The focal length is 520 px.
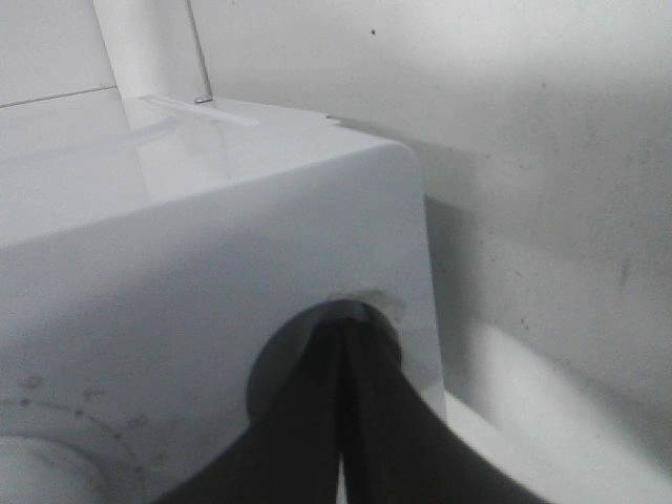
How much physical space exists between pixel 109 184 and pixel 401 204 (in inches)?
2.27

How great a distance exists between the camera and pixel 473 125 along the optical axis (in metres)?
0.112

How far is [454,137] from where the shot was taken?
119 mm

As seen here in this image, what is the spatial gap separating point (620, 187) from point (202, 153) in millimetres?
85

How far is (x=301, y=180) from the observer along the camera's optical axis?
3.63 inches

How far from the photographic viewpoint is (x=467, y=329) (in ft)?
0.446

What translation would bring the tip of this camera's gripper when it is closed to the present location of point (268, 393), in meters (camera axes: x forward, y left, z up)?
(-0.024, 0.013, 0.001)

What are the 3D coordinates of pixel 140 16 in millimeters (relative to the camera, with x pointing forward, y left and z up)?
(481, 178, 196)

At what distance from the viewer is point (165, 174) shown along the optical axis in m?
0.104

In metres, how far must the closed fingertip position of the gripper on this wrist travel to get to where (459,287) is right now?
0.038

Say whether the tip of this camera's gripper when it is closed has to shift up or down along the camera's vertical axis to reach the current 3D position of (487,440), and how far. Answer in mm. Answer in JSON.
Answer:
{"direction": "down", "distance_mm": 25}

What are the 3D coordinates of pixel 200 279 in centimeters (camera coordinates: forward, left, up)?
(8.7, 2.3, -0.8)

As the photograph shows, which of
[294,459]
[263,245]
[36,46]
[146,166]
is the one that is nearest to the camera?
[294,459]

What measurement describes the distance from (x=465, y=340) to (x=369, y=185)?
61 millimetres

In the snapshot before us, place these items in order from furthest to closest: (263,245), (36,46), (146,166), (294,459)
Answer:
1. (36,46)
2. (146,166)
3. (263,245)
4. (294,459)

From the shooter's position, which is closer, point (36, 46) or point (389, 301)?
point (389, 301)

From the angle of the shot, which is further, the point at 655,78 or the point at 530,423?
the point at 530,423

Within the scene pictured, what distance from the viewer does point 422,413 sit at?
0.269 feet

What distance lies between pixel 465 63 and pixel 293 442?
8.1 cm

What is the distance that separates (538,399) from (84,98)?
864mm

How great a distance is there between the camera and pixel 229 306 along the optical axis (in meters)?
0.090

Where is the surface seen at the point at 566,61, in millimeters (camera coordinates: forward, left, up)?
(87, -38, 28)

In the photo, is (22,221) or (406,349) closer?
(22,221)

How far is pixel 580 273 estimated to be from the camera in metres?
0.097

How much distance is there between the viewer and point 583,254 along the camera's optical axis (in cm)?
9.5

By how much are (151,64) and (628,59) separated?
1.593 ft

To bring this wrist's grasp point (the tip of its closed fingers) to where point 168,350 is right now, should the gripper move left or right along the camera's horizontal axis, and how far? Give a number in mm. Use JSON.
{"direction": "left", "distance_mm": 28}
